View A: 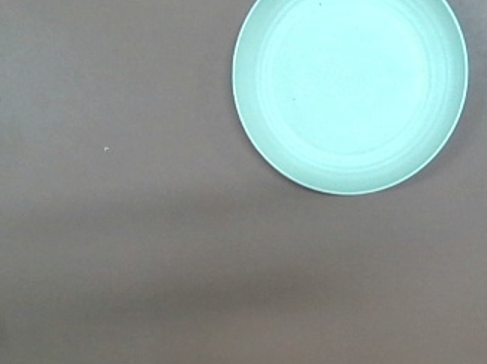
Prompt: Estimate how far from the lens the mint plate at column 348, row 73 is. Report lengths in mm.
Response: 575mm

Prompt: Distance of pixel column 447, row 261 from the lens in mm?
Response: 576mm

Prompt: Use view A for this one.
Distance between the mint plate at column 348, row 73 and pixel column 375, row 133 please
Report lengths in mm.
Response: 65mm

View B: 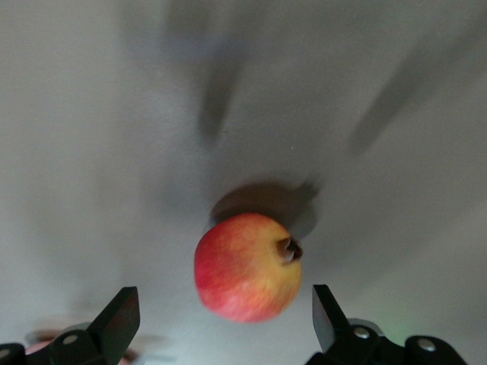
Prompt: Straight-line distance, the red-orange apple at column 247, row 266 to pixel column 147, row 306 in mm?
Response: 230mm

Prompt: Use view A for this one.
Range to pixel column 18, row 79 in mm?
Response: 655mm

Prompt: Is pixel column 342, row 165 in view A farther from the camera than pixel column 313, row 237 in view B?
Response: Yep

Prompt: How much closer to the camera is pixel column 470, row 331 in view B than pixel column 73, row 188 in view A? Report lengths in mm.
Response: 332mm

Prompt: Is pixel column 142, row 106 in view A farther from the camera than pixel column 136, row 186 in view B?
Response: Yep

